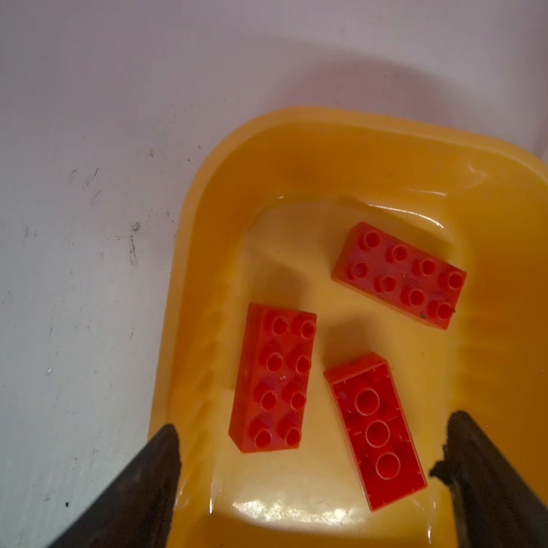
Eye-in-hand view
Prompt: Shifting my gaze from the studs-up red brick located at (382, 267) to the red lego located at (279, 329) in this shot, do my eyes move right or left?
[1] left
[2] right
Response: [1]

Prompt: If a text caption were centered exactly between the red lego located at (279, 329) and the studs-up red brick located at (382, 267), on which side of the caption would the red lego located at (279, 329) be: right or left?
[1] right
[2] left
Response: [2]

